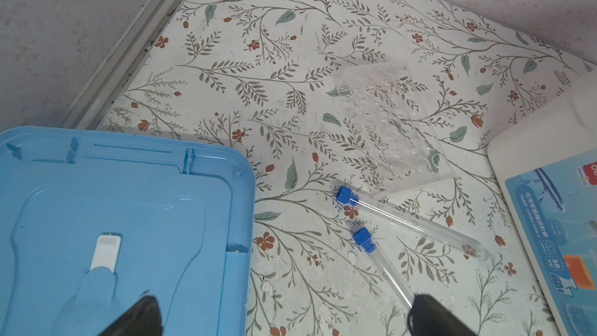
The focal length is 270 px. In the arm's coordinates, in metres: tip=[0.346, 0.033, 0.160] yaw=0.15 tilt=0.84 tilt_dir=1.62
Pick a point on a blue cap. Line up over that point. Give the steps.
Blue cap: at (363, 239)
Spot straight below the gripper: (269, 285)
Error right in the picture ≈ 0.088 m
Error up in the picture ≈ 0.036 m
Picture right, in the arm's axes = (cos(yaw), sin(yaw)) = (cos(0.15), sin(0.15)) = (0.989, 0.149)
Picture up, in the arm's axes = (-sin(yaw), cos(yaw)) = (-0.149, 0.989)
Move = error right × picture right + error up × picture up = 0.088 × (0.989, 0.149) + 0.036 × (-0.149, 0.989) = (0.082, 0.049) m
Target = tip + move = (0.346, 0.033) + (0.082, 0.049) = (0.428, 0.082) m
Length of the move = √(0.082² + 0.049²) = 0.096 m
Lined up before moving (within 0.02 m)? 0.096 ≥ 0.02, so no
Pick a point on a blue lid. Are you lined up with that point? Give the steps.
Blue lid: at (54, 188)
Spot straight below the gripper: (269, 285)
Error right in the picture ≈ -0.191 m
Error up in the picture ≈ 0.078 m
Picture right, in the arm's axes = (cos(yaw), sin(yaw)) = (cos(0.15), sin(0.15)) = (0.989, 0.149)
Picture up, in the arm's axes = (-sin(yaw), cos(yaw)) = (-0.149, 0.989)
Move = error right × picture right + error up × picture up = -0.191 × (0.989, 0.149) + 0.078 × (-0.149, 0.989) = (-0.201, 0.049) m
Target = tip + move = (0.346, 0.033) + (-0.201, 0.049) = (0.145, 0.082) m
Length of the move = √((-0.201)² + 0.049²) = 0.207 m
Lined up (within 0.02 m)? 0.207 ≥ 0.02, so no
